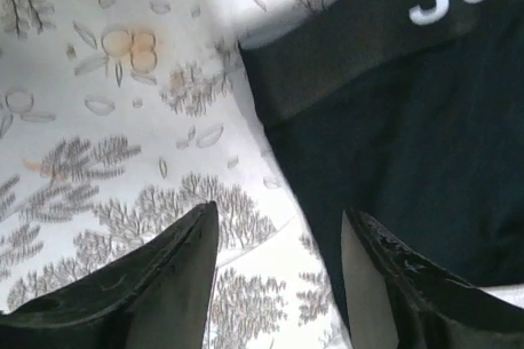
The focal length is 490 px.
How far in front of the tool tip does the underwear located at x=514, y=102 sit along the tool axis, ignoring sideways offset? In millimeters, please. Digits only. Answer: 62
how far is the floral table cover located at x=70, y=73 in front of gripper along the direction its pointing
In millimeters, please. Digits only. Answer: 39
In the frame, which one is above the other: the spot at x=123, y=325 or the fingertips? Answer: the fingertips
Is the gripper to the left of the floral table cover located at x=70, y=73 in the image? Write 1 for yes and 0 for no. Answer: 0
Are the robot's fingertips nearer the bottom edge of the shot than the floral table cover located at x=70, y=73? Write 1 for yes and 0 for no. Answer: 1
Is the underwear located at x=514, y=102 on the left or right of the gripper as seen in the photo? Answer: right
